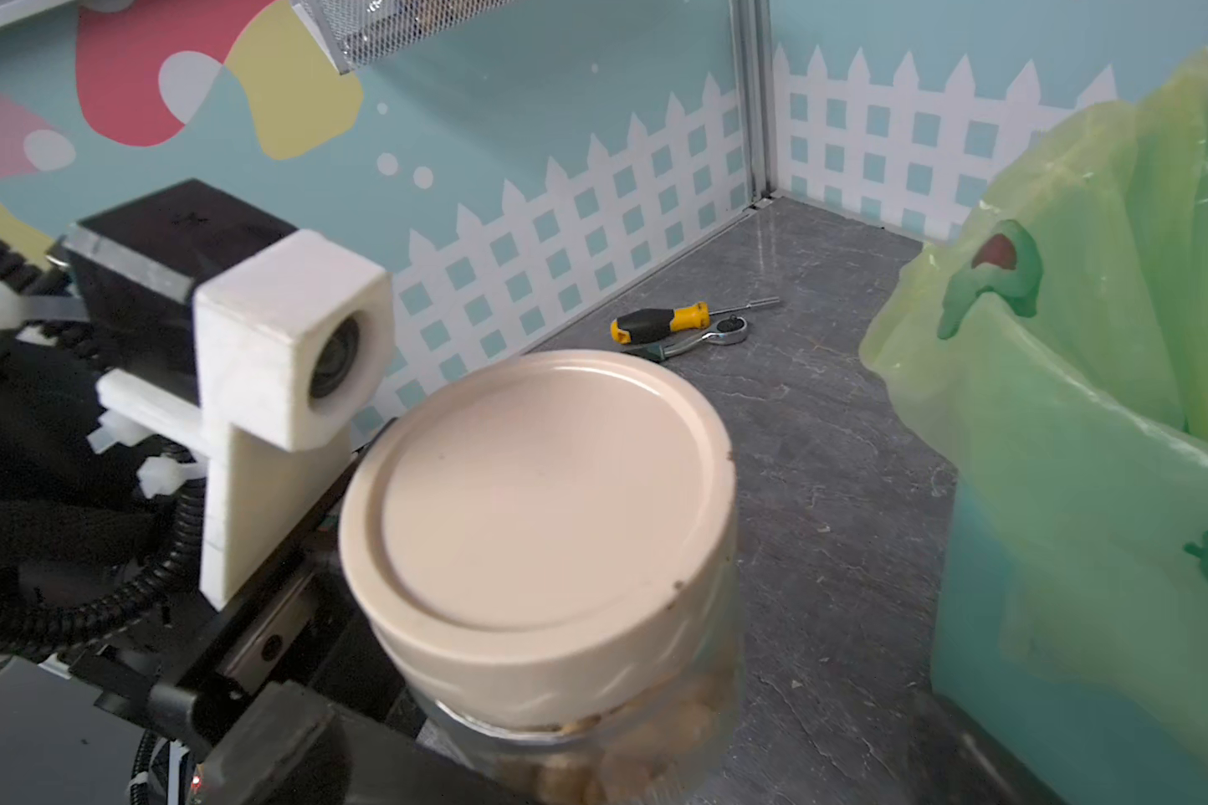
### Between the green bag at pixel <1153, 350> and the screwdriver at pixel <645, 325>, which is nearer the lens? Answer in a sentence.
The green bag is closer.

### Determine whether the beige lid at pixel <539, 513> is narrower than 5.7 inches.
Yes

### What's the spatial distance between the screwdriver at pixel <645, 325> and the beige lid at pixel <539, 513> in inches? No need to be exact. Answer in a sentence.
That's roughly 20 inches.

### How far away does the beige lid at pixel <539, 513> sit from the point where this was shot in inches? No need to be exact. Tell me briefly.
Around 4 inches.

